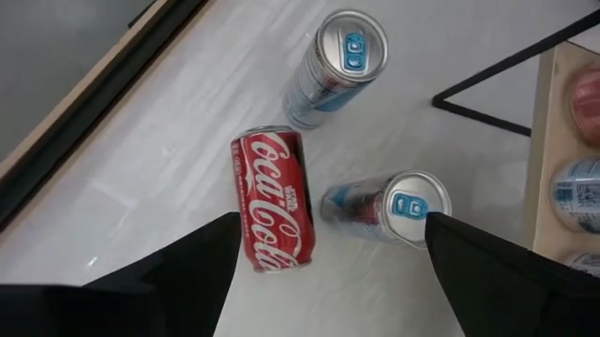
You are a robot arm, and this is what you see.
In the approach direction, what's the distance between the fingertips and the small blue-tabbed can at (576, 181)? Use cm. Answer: I'd say 8.4 centimeters.
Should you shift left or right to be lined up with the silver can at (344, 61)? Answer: My answer: right.
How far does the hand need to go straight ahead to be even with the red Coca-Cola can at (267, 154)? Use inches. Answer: 5.6 inches or so.
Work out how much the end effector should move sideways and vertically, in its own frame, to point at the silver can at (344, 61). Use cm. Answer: It's 1.7 centimeters right and 5.6 centimeters up.
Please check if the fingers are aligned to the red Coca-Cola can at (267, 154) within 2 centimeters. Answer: no
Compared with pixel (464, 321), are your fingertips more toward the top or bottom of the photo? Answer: The fingertips are nearer the top of the photo than pixel (464, 321).
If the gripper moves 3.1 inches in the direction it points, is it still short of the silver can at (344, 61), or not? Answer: yes
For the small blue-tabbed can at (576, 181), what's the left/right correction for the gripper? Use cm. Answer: Roughly 16.6 centimeters right.
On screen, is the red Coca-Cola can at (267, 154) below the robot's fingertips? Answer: No.
